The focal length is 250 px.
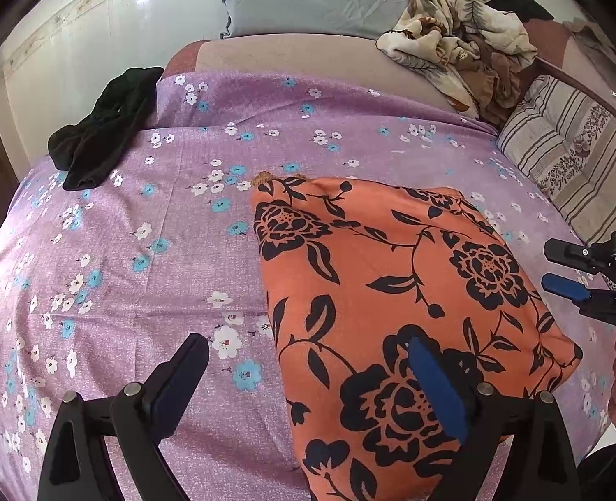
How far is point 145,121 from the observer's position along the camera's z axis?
397mm

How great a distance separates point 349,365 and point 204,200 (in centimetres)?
25.4

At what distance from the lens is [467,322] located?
0.440 ft

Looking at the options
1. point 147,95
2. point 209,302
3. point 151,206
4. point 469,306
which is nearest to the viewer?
point 469,306

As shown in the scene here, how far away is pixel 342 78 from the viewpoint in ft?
1.372

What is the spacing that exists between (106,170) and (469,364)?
0.547 meters

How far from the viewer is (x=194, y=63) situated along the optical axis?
0.378 meters

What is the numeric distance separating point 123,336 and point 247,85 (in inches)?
17.82

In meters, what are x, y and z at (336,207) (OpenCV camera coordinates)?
(0.027, -0.041, 0.236)

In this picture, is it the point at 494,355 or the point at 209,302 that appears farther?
the point at 209,302

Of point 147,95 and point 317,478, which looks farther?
point 147,95

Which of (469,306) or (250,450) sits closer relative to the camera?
(250,450)

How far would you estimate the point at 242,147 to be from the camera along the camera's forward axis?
0.367 metres

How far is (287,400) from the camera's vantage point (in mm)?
113

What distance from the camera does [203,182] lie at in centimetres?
31.1

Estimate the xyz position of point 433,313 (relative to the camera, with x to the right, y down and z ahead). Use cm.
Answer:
(7.8, 3.8, 13.8)

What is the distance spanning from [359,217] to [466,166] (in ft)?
1.084

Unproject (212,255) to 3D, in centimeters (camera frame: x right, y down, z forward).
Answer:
(-9.1, 0.4, 22.9)

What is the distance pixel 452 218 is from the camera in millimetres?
211

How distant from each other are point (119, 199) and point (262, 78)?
0.326 metres

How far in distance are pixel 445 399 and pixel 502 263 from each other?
0.160m

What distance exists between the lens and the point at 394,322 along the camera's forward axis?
13.2cm

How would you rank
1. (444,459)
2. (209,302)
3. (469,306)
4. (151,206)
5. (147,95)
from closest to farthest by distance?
(444,459)
(469,306)
(209,302)
(151,206)
(147,95)
